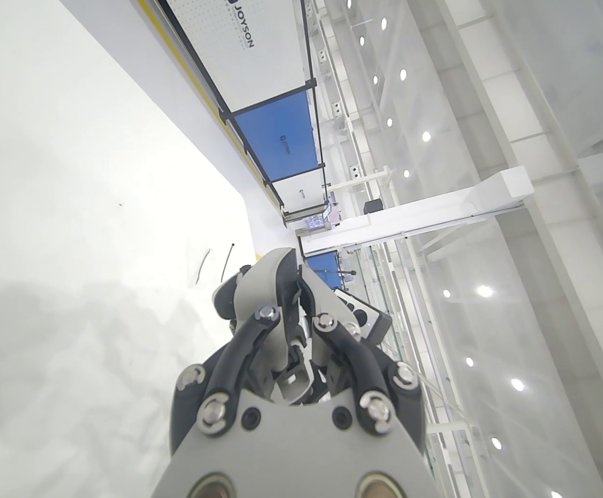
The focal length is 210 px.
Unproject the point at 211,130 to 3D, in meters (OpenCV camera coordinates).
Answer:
(-0.651, -0.848, 1.532)

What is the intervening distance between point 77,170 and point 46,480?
25.0cm

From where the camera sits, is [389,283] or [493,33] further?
[389,283]

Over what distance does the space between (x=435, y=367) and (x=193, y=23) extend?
540.8 cm

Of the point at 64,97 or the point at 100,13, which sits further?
the point at 100,13

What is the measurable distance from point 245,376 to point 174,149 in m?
0.414

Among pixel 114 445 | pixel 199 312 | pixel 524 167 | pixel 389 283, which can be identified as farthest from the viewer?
pixel 389 283

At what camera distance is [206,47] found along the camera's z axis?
136.1 centimetres

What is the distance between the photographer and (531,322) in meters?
2.680

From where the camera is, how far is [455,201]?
9.020ft

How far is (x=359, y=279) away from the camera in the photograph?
4.426 m

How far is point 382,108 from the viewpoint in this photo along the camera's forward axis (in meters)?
4.138

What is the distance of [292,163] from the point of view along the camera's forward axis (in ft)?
7.435

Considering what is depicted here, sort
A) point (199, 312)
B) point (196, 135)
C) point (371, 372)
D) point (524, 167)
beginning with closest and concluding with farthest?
1. point (371, 372)
2. point (199, 312)
3. point (196, 135)
4. point (524, 167)

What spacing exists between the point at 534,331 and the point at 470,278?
3.102ft

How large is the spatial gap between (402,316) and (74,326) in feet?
16.174

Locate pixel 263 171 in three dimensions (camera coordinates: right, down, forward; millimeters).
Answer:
(-413, -824, 2280)

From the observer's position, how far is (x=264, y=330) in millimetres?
83

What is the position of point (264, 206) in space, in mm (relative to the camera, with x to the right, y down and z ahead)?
(-410, -464, 2344)

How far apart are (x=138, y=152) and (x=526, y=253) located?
3800 millimetres

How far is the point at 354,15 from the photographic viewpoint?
4.017m

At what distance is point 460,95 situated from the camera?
3.083 metres

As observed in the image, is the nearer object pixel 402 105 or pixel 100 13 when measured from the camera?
pixel 100 13
